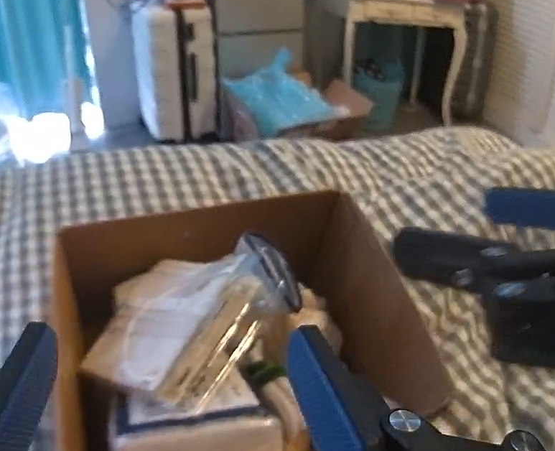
> Tell me the depth offset from the point at column 68, row 365 to the point at column 523, row 183. Give it in inches.
8.2
> Now find how far the point at column 364, row 260 is from the point at column 523, row 183. Give it in inches.
9.5
> Where along the depth axis is the point at column 80, row 253, counting from the camera? Give it in inches.
11.1
> Tell me how far it is between the point at column 533, row 80 and the point at column 68, row 365. Give it in inches.
99.4
